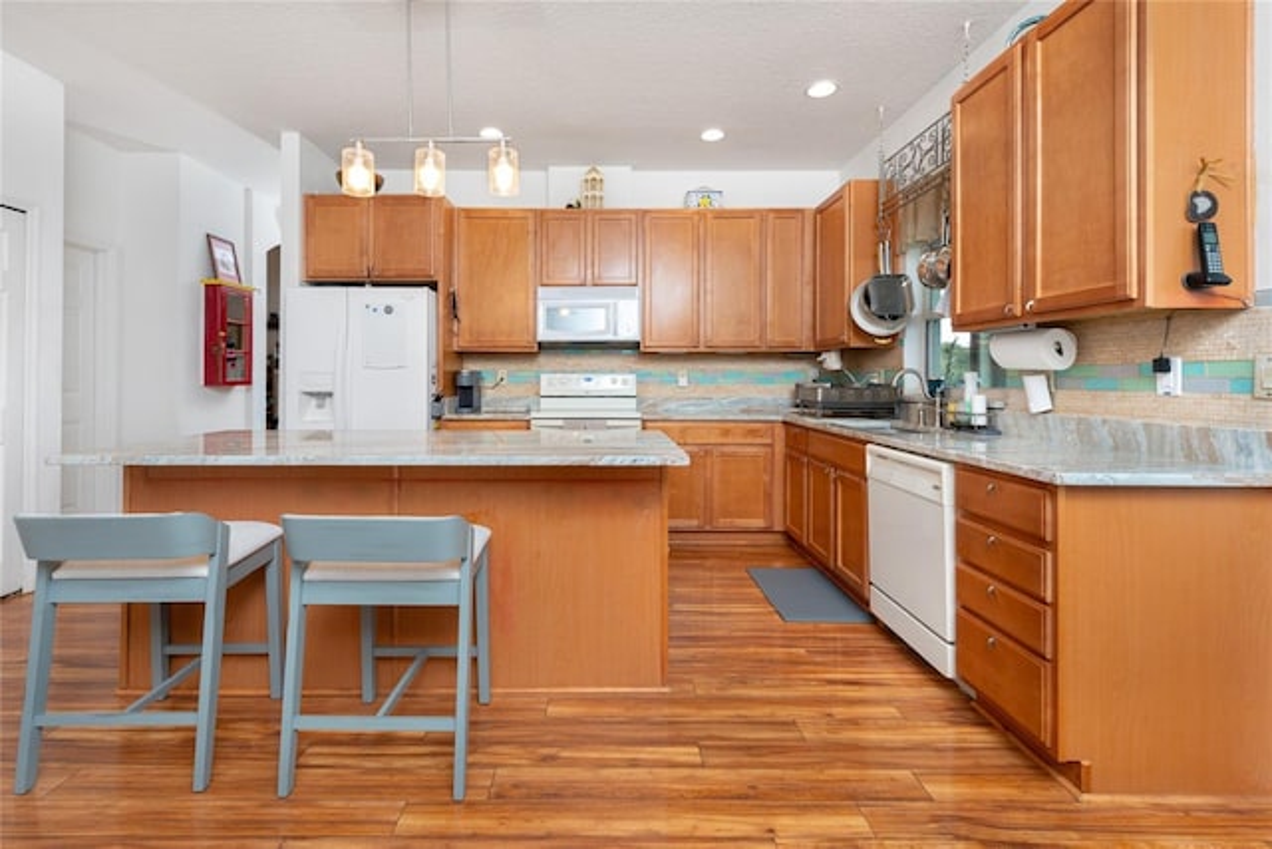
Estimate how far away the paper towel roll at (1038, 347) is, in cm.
258.6
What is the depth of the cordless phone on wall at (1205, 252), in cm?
185.7
